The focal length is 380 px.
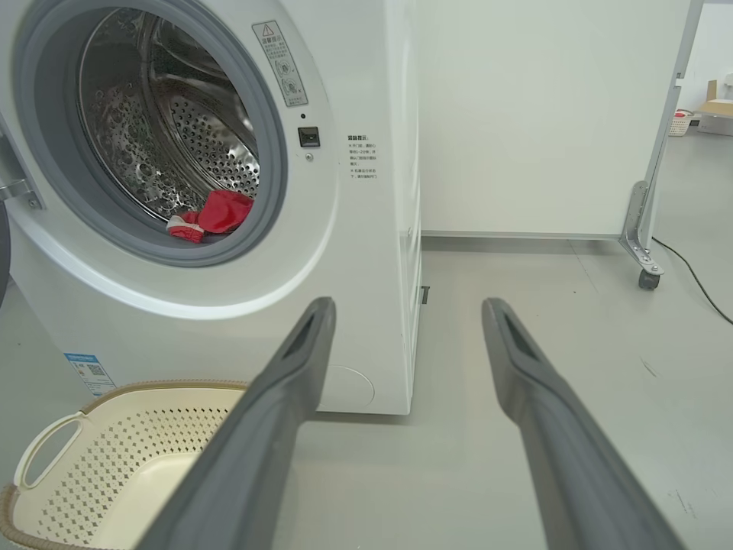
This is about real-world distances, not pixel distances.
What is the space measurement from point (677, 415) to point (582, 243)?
0.618 metres

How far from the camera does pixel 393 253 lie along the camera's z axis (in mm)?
434

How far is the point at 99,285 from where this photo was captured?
534mm

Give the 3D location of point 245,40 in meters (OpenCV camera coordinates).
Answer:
(-0.113, -0.220, 0.356)

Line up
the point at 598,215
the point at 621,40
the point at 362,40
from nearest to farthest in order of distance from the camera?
the point at 362,40 < the point at 621,40 < the point at 598,215

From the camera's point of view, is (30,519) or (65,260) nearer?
(30,519)

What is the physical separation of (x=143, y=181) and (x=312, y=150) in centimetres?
36.7

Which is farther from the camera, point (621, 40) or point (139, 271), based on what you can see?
point (621, 40)

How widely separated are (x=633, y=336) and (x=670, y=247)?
0.481m

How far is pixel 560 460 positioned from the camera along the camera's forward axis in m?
0.061

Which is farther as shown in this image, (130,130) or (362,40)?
(130,130)

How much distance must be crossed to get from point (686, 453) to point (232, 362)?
687 mm

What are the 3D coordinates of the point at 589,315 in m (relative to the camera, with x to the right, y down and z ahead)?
(0.496, 0.089, 0.804)

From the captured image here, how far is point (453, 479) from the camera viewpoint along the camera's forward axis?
0.521 m

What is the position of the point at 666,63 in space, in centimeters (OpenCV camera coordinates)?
(63.9, -45.3, 73.5)

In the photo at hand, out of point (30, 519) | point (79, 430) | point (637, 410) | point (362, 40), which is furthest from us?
point (637, 410)

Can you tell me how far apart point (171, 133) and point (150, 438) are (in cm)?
55.4

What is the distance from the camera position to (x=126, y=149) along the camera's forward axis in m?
0.639

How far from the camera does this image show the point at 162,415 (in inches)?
21.92

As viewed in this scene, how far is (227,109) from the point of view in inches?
28.52

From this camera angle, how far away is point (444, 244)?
3.681 ft

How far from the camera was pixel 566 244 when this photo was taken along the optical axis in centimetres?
107.3

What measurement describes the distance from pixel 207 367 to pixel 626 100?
3.274ft
